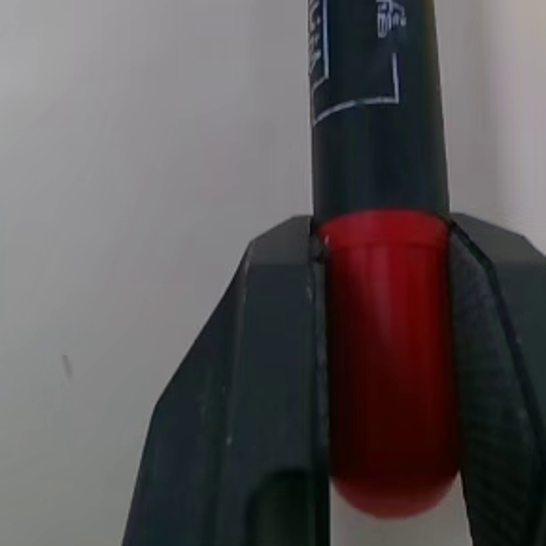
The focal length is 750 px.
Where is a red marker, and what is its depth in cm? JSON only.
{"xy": [361, 34], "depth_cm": 9.6}
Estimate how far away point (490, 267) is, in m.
0.077
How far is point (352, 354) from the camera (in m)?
0.082
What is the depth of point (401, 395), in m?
0.079
